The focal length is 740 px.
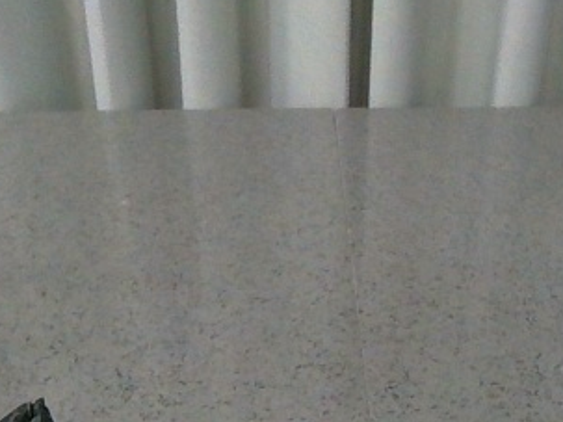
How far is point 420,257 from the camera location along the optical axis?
1.481ft

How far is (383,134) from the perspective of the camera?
0.64 meters

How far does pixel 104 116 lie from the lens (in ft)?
2.26

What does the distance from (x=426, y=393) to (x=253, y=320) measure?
0.10 metres

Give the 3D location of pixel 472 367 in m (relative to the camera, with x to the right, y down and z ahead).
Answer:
(0.093, 0.076, 0.357)

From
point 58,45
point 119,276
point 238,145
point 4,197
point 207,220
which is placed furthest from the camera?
point 58,45

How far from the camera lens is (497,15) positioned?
68.6cm

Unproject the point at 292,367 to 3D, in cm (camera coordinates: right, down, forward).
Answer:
(0.5, 7.6, 35.8)

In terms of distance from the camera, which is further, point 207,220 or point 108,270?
point 207,220

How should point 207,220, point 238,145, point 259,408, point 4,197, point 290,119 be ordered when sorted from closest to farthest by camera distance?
point 259,408 < point 207,220 < point 4,197 < point 238,145 < point 290,119

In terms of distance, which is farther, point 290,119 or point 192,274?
point 290,119

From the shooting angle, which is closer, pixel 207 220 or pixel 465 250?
pixel 465 250

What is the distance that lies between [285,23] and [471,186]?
0.823 ft

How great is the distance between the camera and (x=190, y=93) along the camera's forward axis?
71.3cm

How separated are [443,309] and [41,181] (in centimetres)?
32.2

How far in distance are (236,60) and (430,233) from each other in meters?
0.31

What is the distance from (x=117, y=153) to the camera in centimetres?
60.5

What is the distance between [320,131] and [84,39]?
0.26 meters

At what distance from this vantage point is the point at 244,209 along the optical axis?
0.51 meters

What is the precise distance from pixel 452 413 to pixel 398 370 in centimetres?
3.6

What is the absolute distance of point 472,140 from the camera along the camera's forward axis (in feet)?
2.06

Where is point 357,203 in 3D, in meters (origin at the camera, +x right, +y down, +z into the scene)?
(0.053, -0.005, 0.519)

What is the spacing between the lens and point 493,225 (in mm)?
489
